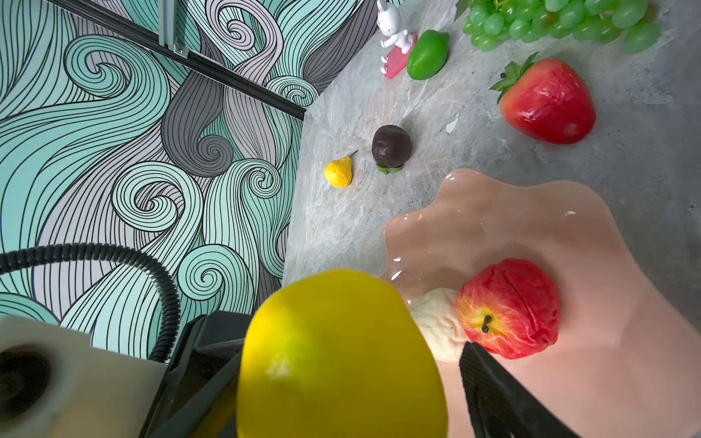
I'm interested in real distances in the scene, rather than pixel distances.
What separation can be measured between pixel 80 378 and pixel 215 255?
65.4 cm

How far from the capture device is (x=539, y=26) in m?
0.235

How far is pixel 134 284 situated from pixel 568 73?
826mm

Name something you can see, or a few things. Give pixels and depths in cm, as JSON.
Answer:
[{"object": "lemon", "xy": [333, 349], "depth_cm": 6.5}, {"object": "bowl", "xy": [493, 220], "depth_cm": 23.5}, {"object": "cream knobbly fruit", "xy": [436, 326], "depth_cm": 21.9}, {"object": "red apple", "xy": [508, 307], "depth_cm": 17.1}]

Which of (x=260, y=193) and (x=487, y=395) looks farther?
(x=260, y=193)

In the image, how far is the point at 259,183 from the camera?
77.2cm

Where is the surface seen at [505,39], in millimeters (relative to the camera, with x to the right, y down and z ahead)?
(173, -197, 295)

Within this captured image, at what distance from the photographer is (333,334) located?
66 millimetres

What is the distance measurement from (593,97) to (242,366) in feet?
1.024

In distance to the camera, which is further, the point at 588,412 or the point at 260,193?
the point at 260,193

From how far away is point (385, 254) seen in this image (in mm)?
392

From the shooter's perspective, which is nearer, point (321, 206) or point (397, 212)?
point (397, 212)

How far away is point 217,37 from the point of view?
63.7 centimetres

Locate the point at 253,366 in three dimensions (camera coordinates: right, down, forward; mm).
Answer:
(-30, 39, 68)

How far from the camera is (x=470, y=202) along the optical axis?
24.2 cm

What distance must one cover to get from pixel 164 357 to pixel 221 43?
30.10 inches

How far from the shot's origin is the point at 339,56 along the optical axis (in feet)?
2.158

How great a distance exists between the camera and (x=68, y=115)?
1.767 feet
